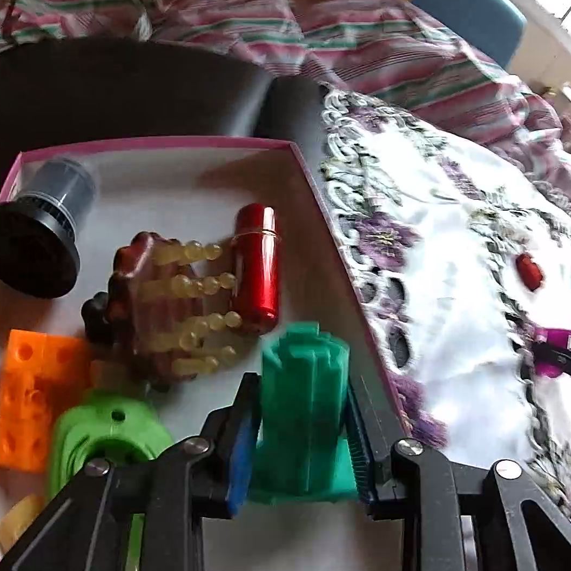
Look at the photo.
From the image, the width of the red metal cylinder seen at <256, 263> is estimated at 22mm.
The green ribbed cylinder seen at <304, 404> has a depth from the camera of 97mm.
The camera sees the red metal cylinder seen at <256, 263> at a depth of 161mm.
